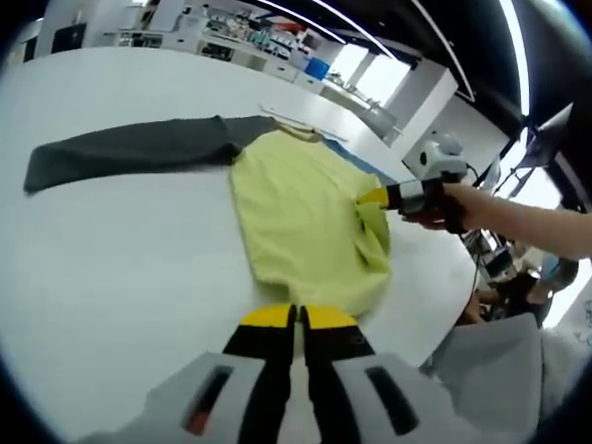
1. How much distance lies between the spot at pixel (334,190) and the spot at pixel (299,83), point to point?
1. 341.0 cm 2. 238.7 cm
2
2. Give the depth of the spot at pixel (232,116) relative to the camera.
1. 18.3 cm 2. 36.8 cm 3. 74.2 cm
2
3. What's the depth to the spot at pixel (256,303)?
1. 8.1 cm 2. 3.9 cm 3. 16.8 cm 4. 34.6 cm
3
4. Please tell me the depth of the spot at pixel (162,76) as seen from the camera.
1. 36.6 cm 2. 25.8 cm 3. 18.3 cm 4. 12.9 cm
1
